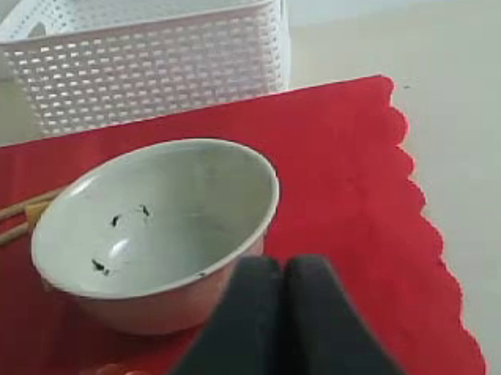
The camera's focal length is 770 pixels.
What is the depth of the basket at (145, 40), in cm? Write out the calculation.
True size ≈ 20.1 cm
Edge pixels: (9, 62), (285, 18)
Apparent size = √((285 − 9)² + (62 − 18)²) = 279 px
Distance from the camera = focal length × true size ÷ apparent size = 770 × 20.1 ÷ 279 = 55.5 cm
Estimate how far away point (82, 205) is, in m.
0.431
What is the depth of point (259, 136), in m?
0.531
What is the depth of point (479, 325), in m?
0.364
